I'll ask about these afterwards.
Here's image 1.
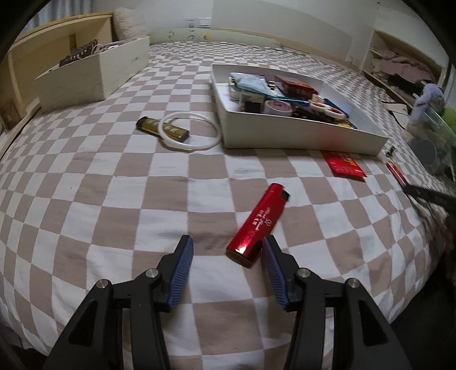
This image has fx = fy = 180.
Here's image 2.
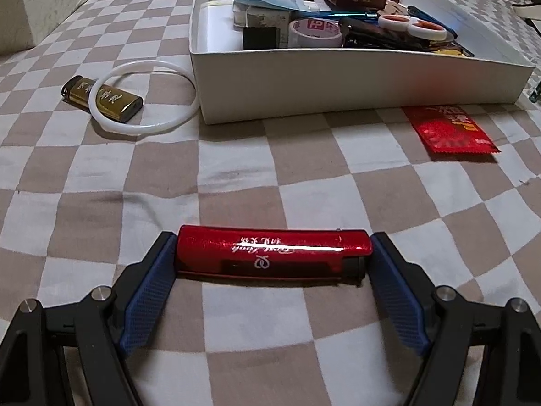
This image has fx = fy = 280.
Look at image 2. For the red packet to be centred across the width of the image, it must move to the left.
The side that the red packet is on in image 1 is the right.
